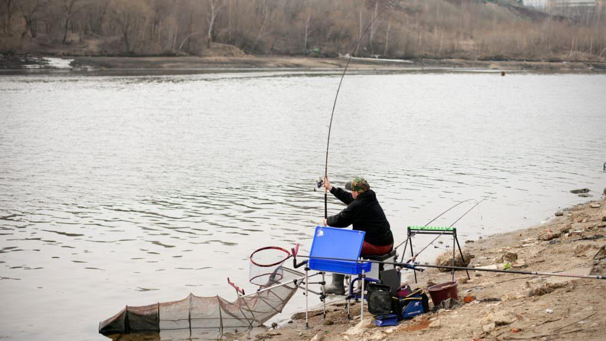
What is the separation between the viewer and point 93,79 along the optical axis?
48281 mm

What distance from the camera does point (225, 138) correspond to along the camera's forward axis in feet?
77.4

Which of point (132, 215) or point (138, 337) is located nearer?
point (138, 337)

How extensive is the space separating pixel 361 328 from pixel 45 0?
235 ft

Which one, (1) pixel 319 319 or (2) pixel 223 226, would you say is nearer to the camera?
(1) pixel 319 319

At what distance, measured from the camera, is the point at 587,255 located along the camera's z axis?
7215 mm

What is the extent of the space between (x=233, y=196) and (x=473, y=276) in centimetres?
705

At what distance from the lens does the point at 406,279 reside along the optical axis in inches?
336

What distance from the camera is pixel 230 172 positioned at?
16844mm

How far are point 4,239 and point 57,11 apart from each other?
63.4m

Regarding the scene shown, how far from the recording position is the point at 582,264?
6785 millimetres

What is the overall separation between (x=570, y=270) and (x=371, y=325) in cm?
219

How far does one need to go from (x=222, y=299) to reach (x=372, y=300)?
6.08ft

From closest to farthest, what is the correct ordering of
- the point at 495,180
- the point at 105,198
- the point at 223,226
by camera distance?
the point at 223,226
the point at 105,198
the point at 495,180

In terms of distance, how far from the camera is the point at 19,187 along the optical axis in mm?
14664

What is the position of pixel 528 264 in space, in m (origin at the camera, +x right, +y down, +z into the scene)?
(2.74, 1.14, 7.90)

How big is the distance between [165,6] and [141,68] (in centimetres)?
1665

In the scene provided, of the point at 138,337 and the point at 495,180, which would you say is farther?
the point at 495,180

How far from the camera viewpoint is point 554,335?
15.5ft

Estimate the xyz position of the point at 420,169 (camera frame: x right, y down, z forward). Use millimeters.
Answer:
(3193, -24, 17672)

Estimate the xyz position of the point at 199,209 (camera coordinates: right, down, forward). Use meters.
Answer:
(-2.03, 0.76, 12.68)

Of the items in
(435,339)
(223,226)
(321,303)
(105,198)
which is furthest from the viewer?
(105,198)

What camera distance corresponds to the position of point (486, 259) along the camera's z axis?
8820mm
